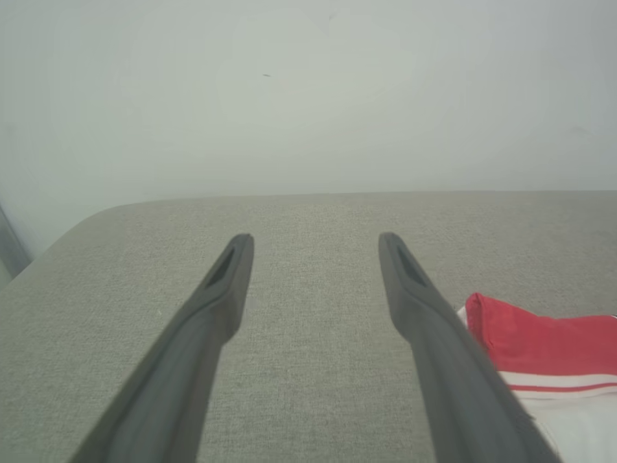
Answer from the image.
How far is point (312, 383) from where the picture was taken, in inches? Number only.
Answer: 9.2
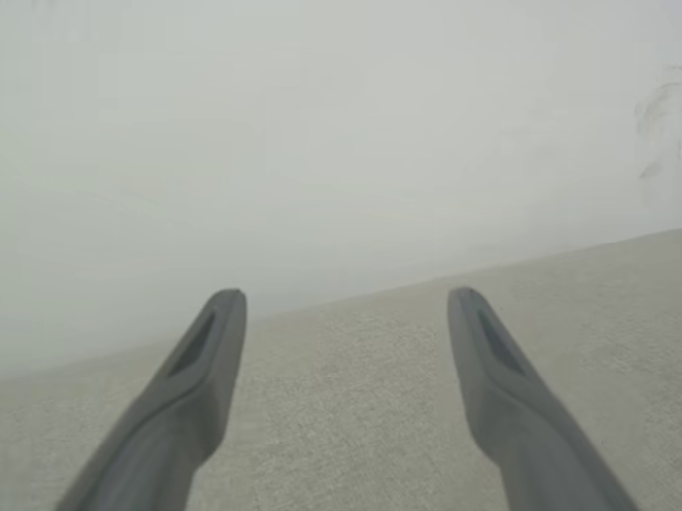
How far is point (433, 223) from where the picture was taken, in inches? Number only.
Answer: 25.5
